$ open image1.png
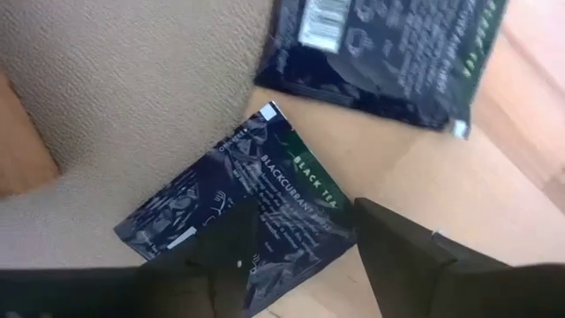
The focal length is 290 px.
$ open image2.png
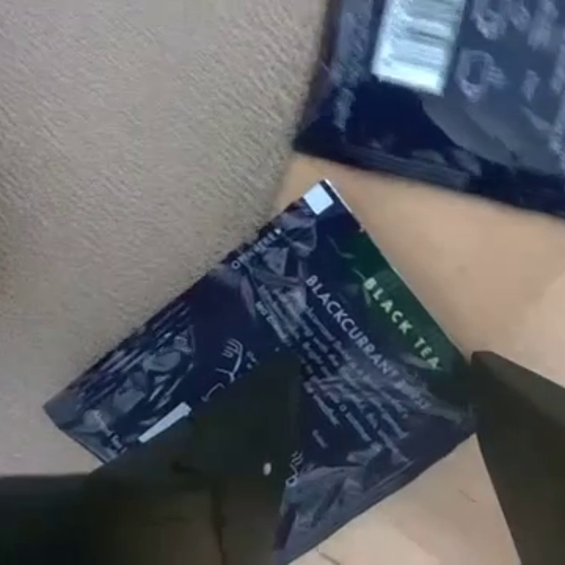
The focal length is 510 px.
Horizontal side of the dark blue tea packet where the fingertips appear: left
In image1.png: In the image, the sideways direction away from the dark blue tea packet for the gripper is left.
